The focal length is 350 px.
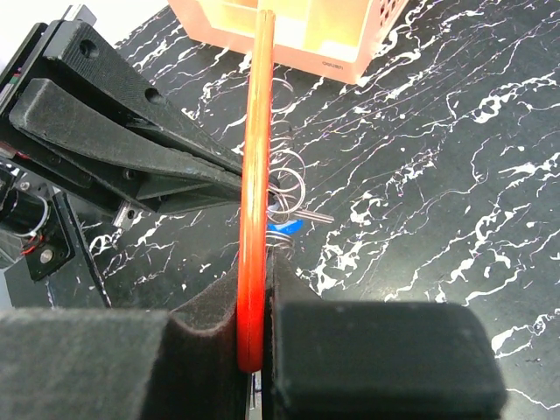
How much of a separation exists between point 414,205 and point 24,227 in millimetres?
531

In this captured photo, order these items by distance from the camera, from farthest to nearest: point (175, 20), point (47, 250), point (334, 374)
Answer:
point (175, 20), point (47, 250), point (334, 374)

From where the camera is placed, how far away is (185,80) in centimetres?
56.7

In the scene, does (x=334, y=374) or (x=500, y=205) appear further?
(x=500, y=205)

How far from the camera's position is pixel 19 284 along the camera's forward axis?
494 mm

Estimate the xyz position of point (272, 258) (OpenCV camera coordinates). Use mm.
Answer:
(-3, 17, 128)

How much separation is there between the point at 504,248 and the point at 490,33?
0.967 ft

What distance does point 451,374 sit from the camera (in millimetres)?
35

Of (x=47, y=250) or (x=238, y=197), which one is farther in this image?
(x=47, y=250)

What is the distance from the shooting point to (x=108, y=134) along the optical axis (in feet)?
0.508

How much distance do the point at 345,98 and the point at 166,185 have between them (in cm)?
34.6

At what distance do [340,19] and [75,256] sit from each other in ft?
1.628

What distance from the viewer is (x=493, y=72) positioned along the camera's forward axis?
0.426 meters

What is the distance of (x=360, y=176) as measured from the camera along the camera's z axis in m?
0.419

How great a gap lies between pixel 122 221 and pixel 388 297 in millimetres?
271

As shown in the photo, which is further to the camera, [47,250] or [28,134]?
[47,250]

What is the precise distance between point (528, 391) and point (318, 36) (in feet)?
1.584

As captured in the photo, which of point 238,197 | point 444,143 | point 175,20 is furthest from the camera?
point 175,20

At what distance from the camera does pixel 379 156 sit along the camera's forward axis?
1.388 feet

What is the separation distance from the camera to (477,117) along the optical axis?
1.342 feet

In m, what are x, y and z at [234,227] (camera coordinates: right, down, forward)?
(-0.059, 0.017, 0.438)

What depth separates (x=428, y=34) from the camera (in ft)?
1.556

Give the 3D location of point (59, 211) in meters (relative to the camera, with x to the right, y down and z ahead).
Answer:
(-0.335, -0.003, 0.517)
